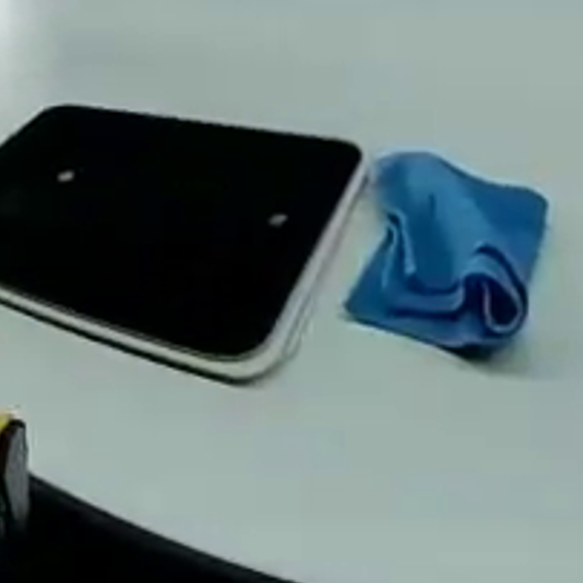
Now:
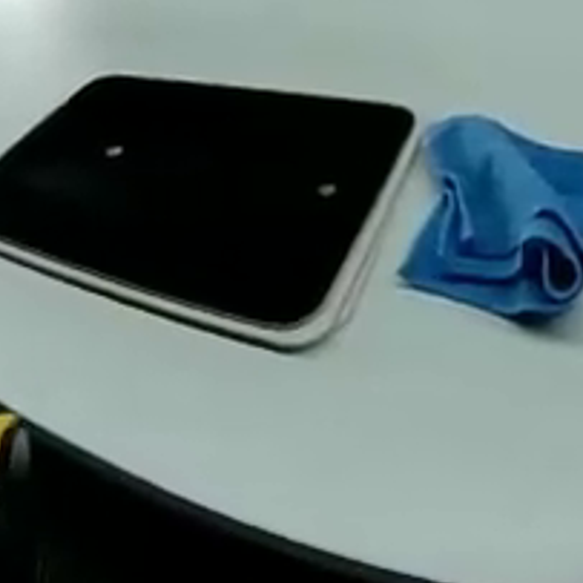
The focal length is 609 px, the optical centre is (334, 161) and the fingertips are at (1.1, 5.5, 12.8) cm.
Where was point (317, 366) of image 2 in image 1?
[263, 398]
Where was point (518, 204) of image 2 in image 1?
[460, 240]
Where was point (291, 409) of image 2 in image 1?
[238, 440]
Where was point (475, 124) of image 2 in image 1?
[420, 161]
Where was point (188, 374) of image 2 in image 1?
[137, 405]
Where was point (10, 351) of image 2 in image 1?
out of view
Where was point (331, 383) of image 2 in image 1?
[277, 415]
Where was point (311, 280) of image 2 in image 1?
[259, 311]
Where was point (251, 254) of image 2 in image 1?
[200, 284]
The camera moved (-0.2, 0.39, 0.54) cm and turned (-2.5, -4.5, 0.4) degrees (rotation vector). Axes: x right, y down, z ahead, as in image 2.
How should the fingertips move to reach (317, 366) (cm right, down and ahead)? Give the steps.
Match in image 1: (263, 398)
Lens distortion: too large to triangulate
Depth ≈ 20.5 cm
Right of the camera ≈ -0.6 cm
Down from the camera ≈ 7.2 cm
From the fingertips = (right, down, depth) − fingertips = (-0.6, 7.2, 20.5) − (1.1, 5.5, 12.8) = (-1.7, 1.7, 7.7) cm
Would the fingertips close on that exact spot? no
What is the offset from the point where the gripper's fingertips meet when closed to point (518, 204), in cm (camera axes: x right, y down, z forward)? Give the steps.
Match in image 1: (460, 240)
Lens distortion: small
Corrected for the turn = (460, 240) rotated by (2.5, 4.5, -0.4) degrees = (511, 213)
Disparity in y = 213 − 204 = 9 px, too small to triangulate
Depth ≈ 21.9 cm
Right of the camera ≈ 6.8 cm
Down from the camera ≈ 1.6 cm
From the fingertips = (right, down, depth) − fingertips = (6.8, 1.6, 21.9) − (1.1, 5.5, 12.8) = (5.7, -3.9, 9.1) cm
Would the fingertips close on that exact spot? no
